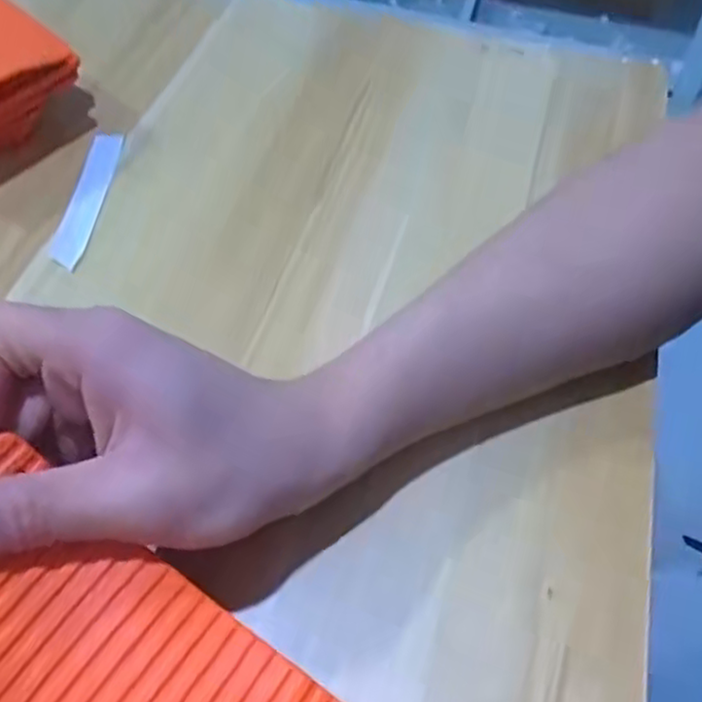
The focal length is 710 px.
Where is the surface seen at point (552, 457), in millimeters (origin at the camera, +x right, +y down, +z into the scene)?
(86, 45, 304)

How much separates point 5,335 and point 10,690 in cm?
10.2

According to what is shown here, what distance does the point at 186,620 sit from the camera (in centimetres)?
22.2

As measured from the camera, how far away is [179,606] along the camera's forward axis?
223 millimetres

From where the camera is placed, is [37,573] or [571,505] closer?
[37,573]

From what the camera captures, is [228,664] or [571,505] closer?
[228,664]

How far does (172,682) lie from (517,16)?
2.083 m

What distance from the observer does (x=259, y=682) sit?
0.218 metres

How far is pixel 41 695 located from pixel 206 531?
0.063 m

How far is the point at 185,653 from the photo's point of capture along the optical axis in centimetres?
21.8

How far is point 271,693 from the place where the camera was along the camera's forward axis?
0.711 feet

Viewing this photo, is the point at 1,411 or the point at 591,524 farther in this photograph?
the point at 591,524

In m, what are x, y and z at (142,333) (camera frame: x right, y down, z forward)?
(-0.067, -0.005, 0.229)

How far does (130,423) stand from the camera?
8.55 inches

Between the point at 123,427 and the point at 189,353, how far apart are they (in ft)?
0.112

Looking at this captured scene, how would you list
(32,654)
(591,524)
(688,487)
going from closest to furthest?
(32,654)
(591,524)
(688,487)

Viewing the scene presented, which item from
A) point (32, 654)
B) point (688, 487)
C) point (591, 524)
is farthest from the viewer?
point (688, 487)

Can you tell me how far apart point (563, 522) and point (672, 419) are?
398 mm

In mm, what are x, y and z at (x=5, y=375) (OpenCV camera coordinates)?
(-105, 8, 216)

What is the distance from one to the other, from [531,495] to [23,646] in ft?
0.626

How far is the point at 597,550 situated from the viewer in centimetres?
28.0

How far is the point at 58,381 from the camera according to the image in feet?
0.713

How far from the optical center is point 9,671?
20.5 cm
